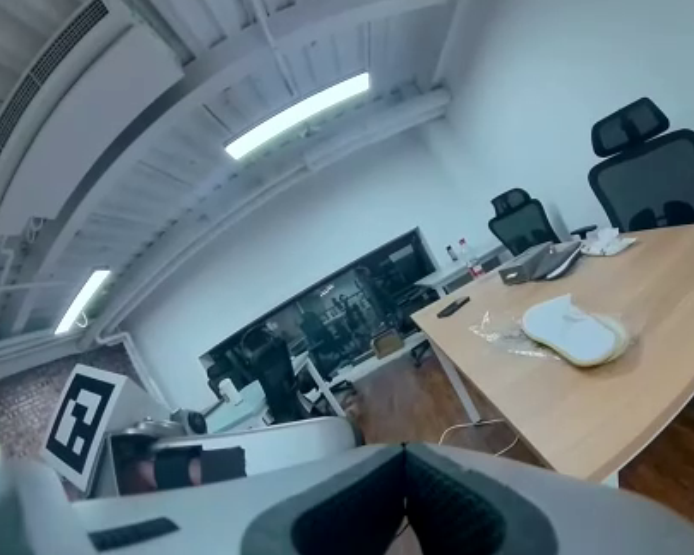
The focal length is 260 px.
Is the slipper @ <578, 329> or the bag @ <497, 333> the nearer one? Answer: slipper
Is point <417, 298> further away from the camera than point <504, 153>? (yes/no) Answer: Yes
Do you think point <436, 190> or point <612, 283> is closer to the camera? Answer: point <612, 283>
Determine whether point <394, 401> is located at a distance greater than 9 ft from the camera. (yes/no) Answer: No
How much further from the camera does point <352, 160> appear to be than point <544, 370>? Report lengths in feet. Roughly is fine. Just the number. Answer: 10
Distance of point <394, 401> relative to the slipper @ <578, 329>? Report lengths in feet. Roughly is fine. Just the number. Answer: 7
